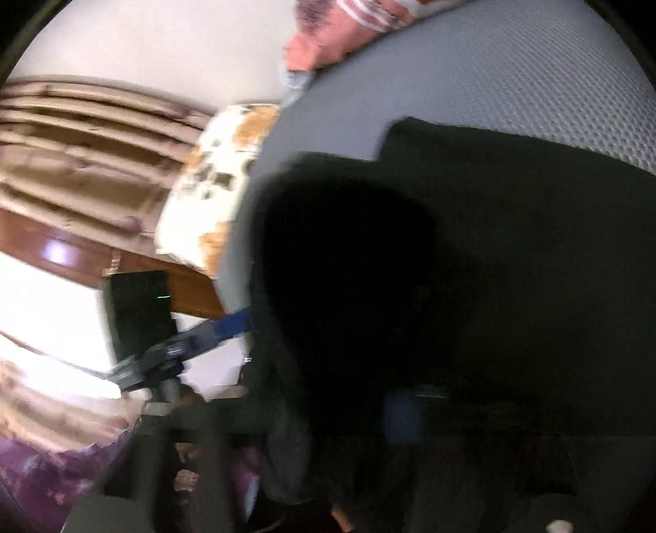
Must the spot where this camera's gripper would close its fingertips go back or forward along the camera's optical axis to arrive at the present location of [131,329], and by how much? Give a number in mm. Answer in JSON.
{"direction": "forward", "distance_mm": 61}

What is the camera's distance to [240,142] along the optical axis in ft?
2.256

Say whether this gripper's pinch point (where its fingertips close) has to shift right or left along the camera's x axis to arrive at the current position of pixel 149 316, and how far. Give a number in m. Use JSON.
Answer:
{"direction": "left", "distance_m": 0.184}

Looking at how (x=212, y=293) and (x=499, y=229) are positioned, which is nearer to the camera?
(x=499, y=229)

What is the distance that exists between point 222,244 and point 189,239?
0.150 m

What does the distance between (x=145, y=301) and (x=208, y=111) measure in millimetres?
1097

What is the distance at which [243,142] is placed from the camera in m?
0.684

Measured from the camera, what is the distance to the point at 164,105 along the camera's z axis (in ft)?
2.479

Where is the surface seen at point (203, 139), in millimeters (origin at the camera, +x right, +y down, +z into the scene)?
(-451, -512, 755)

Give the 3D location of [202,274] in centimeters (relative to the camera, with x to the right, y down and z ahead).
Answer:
(-61.7, -1.9, 116.0)

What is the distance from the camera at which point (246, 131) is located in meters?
0.689

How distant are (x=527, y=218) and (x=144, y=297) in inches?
12.00

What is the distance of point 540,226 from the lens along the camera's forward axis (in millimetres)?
69

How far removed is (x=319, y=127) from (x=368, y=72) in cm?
11.3

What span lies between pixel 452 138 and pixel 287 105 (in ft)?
2.013

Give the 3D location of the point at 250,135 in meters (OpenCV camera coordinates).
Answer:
(-0.237, -0.450, 0.680)

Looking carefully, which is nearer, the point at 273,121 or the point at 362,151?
the point at 362,151

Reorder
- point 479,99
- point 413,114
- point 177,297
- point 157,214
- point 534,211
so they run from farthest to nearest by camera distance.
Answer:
point 177,297 → point 157,214 → point 413,114 → point 479,99 → point 534,211

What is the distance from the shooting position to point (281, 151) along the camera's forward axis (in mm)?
445

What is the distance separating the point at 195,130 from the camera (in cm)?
87.3

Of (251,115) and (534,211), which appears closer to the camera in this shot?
(534,211)

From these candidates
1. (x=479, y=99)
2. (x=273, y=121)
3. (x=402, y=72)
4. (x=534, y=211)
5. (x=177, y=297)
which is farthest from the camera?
(x=177, y=297)

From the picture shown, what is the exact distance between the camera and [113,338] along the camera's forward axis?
17.0cm

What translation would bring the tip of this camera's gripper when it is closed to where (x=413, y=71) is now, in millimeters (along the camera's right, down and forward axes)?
(85, -243, 49)

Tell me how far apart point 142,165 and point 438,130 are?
3.837 ft

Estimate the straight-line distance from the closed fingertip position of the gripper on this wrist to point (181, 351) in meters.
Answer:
0.106

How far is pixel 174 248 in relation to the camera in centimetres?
74.0
